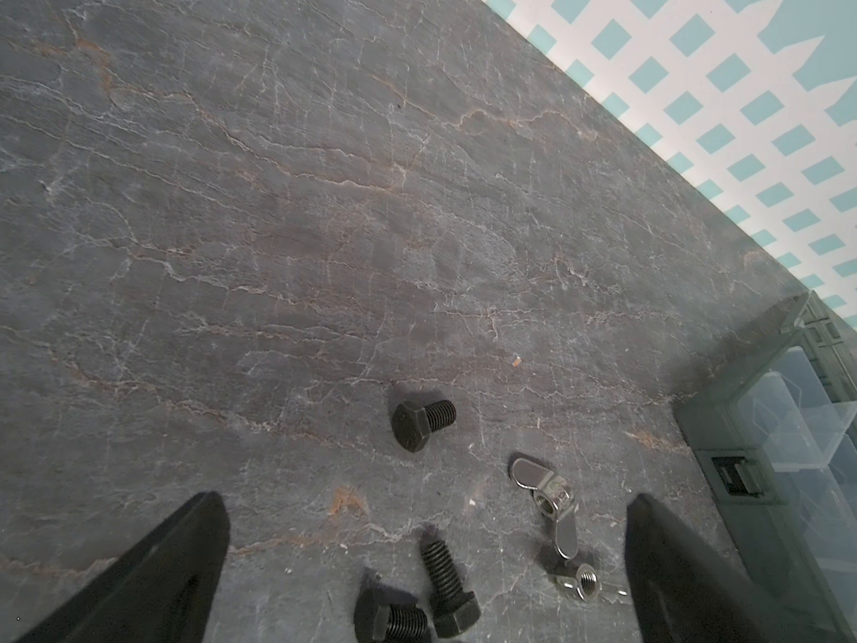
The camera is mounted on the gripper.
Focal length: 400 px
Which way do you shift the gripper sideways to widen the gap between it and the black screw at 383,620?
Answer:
right
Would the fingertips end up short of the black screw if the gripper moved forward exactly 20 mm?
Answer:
yes
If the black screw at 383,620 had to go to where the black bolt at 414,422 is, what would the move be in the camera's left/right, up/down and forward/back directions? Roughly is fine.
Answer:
right: 13 mm; up: 69 mm; forward: 34 mm
